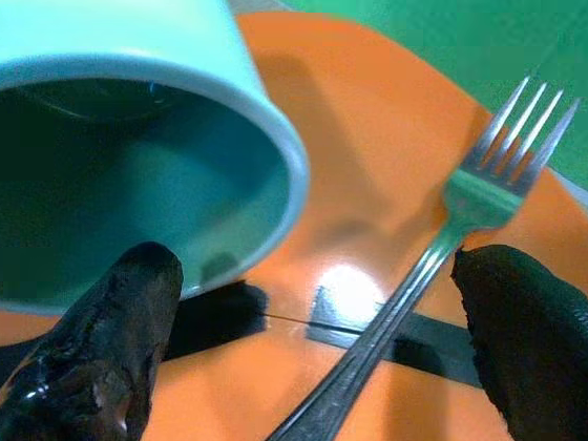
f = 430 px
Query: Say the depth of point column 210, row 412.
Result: 4.3 inches
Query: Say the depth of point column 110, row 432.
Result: 2.5 inches
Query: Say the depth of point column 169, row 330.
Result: 3.0 inches
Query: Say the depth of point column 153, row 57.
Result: 2.7 inches
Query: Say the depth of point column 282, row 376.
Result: 4.6 inches
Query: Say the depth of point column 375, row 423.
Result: 4.5 inches
